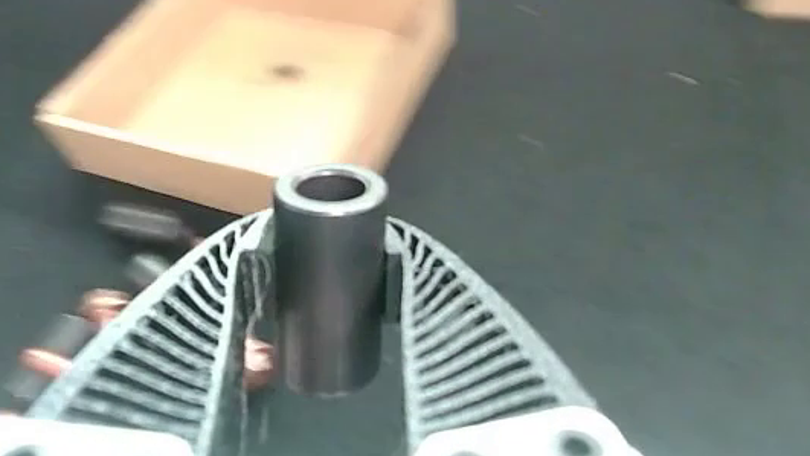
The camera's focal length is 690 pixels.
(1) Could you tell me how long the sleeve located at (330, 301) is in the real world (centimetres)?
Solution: 4.2
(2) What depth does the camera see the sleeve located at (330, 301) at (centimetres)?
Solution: 11.9
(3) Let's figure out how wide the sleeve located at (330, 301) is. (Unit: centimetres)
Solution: 1.9
